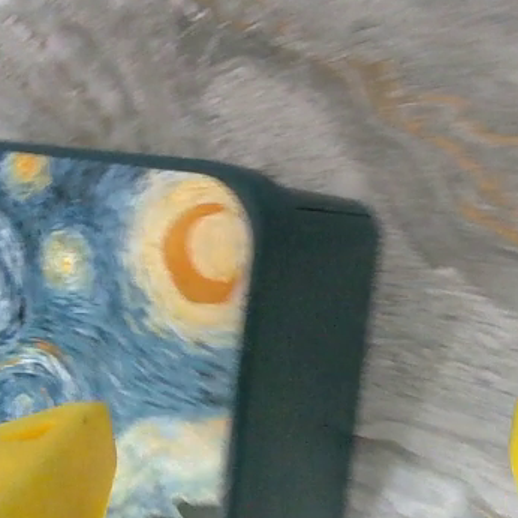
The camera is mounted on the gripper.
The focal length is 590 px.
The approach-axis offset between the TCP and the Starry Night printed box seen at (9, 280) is 48 millimeters.
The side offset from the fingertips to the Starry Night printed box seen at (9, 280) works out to 71 millimeters left.
